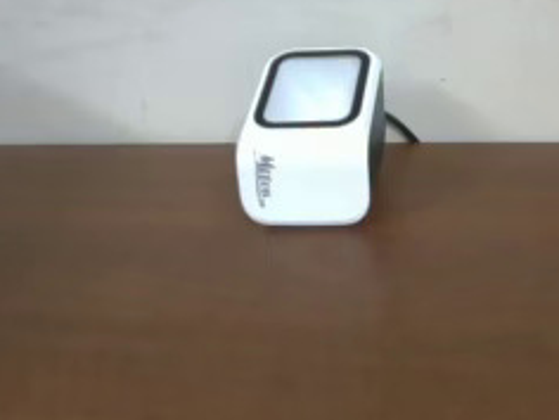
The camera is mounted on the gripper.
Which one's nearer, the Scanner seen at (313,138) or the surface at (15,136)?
The Scanner seen at (313,138) is in front.
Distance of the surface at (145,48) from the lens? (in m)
0.678m, roughly.
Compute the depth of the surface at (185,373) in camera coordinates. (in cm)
About 40.6cm.
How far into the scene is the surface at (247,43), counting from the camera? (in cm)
Estimated at 64.6cm.
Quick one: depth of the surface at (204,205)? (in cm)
It's about 58.3cm away.
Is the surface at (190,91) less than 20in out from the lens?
No.
